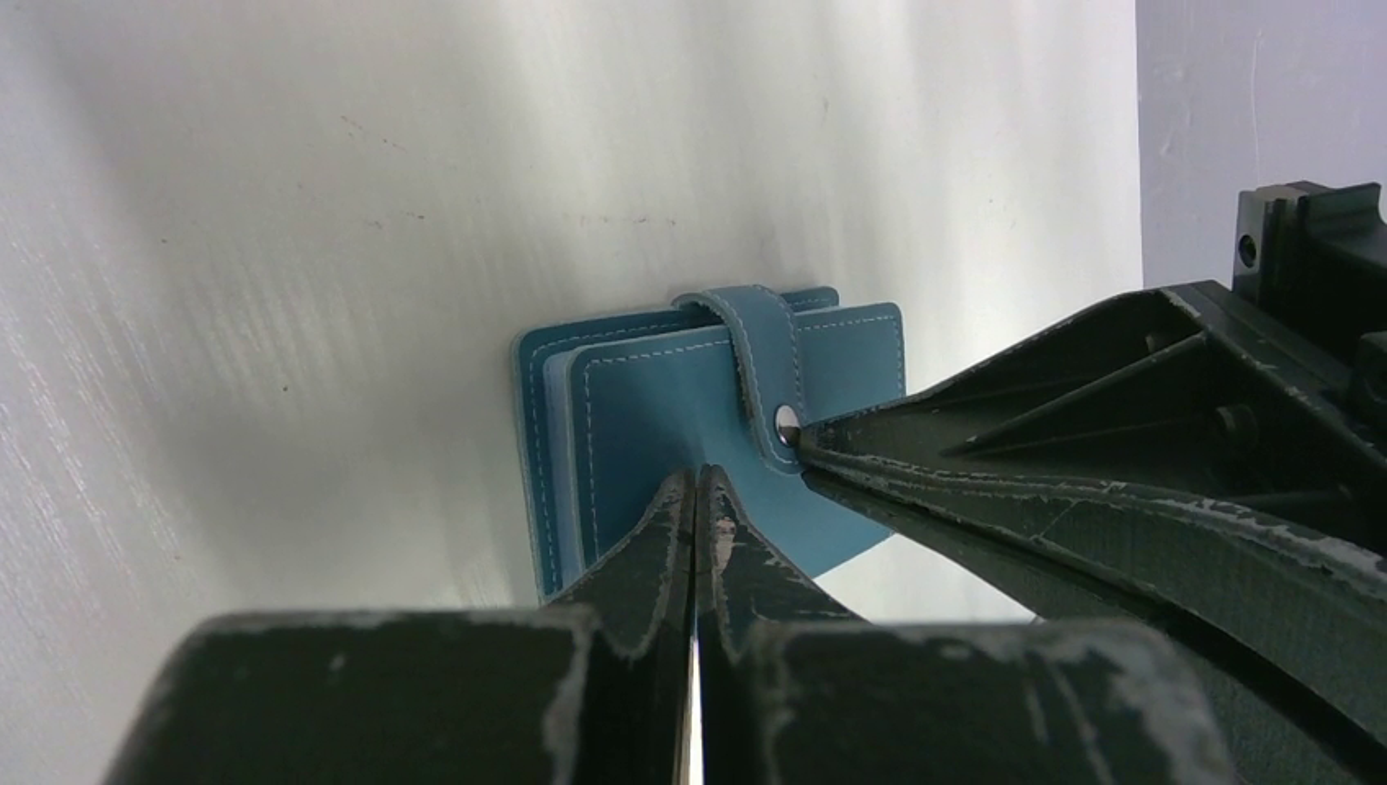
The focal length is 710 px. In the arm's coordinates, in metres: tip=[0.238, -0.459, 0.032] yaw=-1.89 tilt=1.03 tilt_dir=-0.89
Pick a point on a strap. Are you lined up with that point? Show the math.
Strap: pixel (748, 306)
Spot straight below the gripper: (695, 482)
Error right in the image ≈ 0.017 m
Error up in the image ≈ 0.037 m
Image right, in the arm's axes = (cos(yaw), sin(yaw)) = (cos(-1.89), sin(-1.89)) = (-0.314, -0.949)
Image up, in the arm's axes = (-sin(yaw), cos(yaw)) = (0.949, -0.314)
Move = error right * image right + error up * image up = 0.017 * (-0.314, -0.949) + 0.037 * (0.949, -0.314) = (0.030, -0.028) m
Goal = tip + move = (0.238, -0.459) + (0.030, -0.028) = (0.268, -0.487) m
Distance to move = sqrt(0.030^2 + (-0.028)^2) = 0.041 m
Lined up (within 0.02 m)? 0.041 >= 0.02, so no
